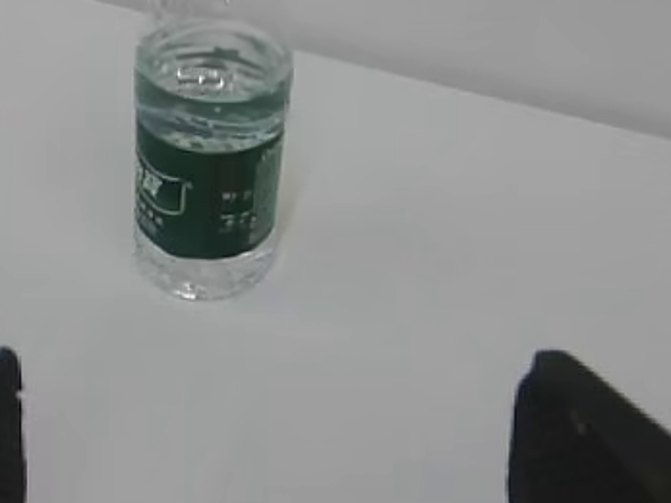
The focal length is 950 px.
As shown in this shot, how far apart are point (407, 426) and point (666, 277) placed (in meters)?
0.160

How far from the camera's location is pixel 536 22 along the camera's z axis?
1.772ft

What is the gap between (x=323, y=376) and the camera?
376 mm

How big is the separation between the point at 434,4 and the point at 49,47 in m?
0.223

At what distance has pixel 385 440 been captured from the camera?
35.6 cm

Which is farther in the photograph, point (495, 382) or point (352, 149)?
point (352, 149)

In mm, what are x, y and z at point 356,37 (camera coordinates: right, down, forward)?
(13, -131, 575)

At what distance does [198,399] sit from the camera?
359 millimetres

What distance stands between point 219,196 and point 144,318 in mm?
65

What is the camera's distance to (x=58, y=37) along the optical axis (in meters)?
0.536

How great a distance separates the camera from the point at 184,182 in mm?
355

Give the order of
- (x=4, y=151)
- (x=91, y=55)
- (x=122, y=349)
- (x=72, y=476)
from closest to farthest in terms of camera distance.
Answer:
(x=72, y=476) → (x=122, y=349) → (x=4, y=151) → (x=91, y=55)

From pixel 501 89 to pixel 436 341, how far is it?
0.228 metres

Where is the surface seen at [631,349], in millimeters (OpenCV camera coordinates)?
(122, 40, 409)

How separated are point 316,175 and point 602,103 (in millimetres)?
194

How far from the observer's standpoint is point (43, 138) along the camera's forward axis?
1.528 feet

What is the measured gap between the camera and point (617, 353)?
1.334 feet

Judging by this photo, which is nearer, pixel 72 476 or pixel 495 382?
pixel 72 476

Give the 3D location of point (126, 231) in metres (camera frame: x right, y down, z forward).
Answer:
(-0.094, -0.009, 0.424)

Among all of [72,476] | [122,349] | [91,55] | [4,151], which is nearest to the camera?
[72,476]

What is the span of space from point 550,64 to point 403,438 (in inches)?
11.14

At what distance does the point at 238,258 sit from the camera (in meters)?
0.385

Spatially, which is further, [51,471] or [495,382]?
[495,382]
